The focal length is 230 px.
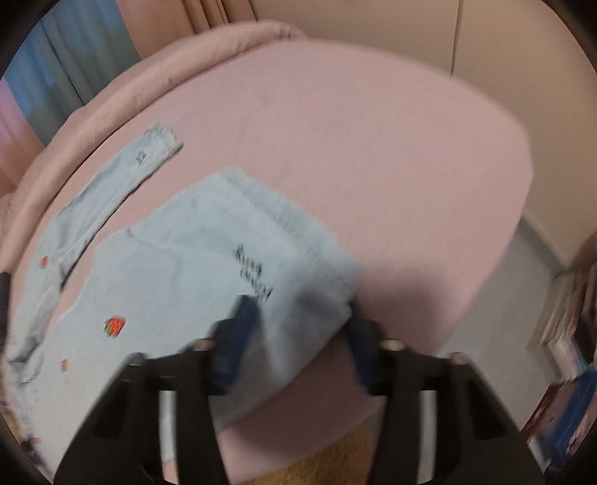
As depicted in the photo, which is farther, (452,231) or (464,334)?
(452,231)

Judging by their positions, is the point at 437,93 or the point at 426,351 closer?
the point at 426,351

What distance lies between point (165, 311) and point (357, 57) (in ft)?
1.654

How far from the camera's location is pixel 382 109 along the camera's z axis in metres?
0.220

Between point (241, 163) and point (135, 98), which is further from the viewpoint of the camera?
point (135, 98)

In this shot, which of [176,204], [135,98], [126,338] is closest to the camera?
[126,338]

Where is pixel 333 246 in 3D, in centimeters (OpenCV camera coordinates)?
(2.1, 0.1, 14.3)

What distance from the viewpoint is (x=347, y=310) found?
119 millimetres

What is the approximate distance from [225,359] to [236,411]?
6.4cm

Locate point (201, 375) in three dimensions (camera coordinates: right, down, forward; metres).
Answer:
(-0.033, 0.044, 0.063)

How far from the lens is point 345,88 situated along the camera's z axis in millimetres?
254

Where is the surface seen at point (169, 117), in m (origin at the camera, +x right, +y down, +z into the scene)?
(-0.226, -0.219, 0.304)

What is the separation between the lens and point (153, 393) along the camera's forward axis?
0.058 metres

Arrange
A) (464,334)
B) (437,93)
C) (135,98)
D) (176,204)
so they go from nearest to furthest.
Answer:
1. (464,334)
2. (176,204)
3. (437,93)
4. (135,98)

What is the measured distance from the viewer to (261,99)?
0.869ft

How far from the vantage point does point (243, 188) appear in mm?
181

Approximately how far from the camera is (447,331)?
109 mm

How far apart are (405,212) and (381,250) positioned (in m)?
0.037

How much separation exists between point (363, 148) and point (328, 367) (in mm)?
176

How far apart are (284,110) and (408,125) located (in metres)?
0.143

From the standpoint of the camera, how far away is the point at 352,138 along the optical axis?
197mm

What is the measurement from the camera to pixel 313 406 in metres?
0.104

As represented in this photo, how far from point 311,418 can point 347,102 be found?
30.3 centimetres
